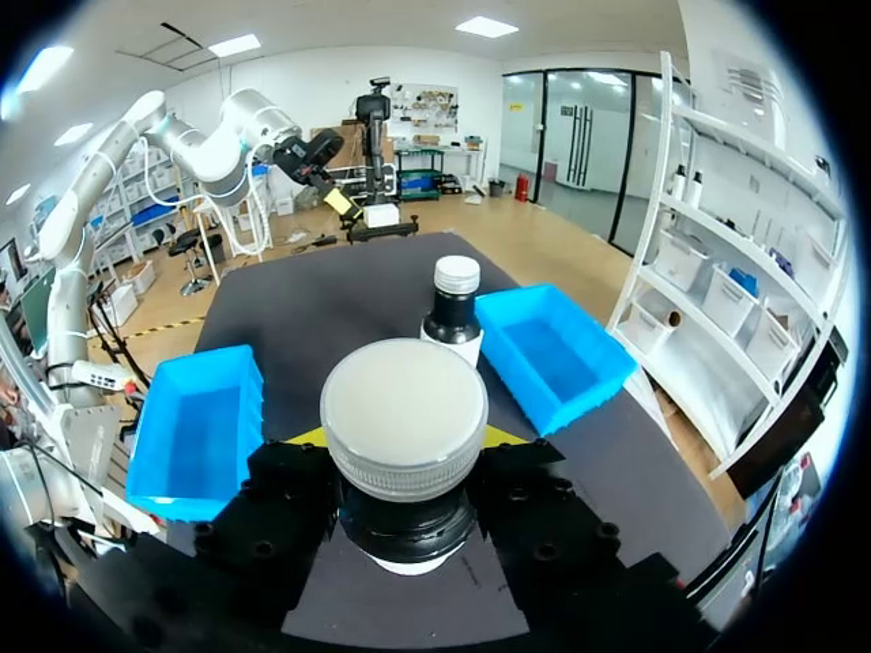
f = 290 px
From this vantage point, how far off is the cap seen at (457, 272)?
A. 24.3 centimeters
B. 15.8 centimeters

A

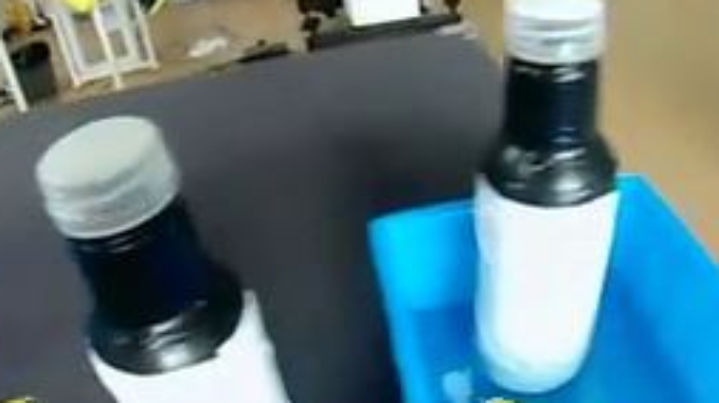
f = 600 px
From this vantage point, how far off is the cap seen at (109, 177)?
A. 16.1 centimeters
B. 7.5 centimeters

A

